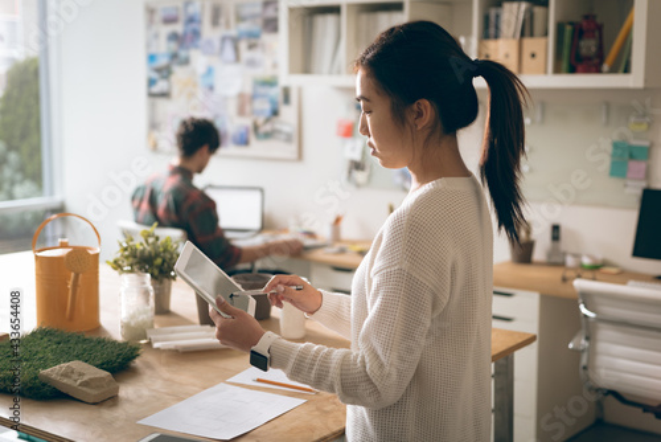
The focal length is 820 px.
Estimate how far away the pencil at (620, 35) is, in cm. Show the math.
Opposite edges: (634, 11), (602, 72)
Actual span parallel to the image plane ≈ 27.9 cm
Span in the image = sqrt((634 - 602)^2 + (72 - 11)^2) = 69 px
Distance = focal length * actual span / span in the image = 820 * 27.9 / 69 = 331.6 cm
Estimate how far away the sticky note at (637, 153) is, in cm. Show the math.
Opposite edges: (628, 152), (649, 152)
Actual span parallel to the image plane ≈ 8.8 cm
Span in the image = 649 - 628 = 21 px
Distance = focal length * actual span / span in the image = 820 * 8.8 / 21 = 343.6 cm
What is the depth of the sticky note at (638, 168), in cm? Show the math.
Opposite edges: (627, 170), (646, 170)
Actual span parallel to the image plane ≈ 8.5 cm
Span in the image = 646 - 627 = 19 px
Distance = focal length * actual span / span in the image = 820 * 8.5 / 19 = 366.8 cm
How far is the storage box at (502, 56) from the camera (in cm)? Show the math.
Opposite edges: (478, 55), (520, 55)
Actual span parallel to the image plane ≈ 17.9 cm
Span in the image = 520 - 478 = 42 px
Distance = focal length * actual span / span in the image = 820 * 17.9 / 42 = 349.5 cm
